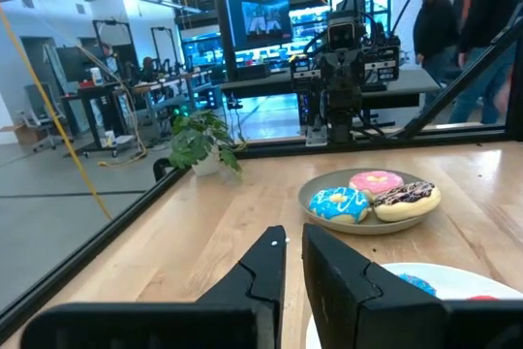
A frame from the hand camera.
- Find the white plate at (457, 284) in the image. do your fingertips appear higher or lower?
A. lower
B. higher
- B.
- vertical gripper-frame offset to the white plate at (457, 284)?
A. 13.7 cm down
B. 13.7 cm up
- A.
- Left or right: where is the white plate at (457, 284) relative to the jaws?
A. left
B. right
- B.
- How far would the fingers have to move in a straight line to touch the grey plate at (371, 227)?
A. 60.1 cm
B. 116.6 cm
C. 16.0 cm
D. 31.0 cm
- D.
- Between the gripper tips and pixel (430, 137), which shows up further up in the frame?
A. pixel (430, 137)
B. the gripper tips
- A.
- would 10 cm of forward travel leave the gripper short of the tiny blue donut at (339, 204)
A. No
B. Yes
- B.
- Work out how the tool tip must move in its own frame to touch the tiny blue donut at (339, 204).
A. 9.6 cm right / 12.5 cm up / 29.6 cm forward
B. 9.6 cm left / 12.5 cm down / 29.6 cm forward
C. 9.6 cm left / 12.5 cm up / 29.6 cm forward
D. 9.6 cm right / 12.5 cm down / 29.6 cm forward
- D.
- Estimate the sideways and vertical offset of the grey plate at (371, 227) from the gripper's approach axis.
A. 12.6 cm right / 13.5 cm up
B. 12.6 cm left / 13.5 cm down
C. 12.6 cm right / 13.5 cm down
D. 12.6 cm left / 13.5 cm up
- C.
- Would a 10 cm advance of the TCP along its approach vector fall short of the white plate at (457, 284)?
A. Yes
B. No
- A.
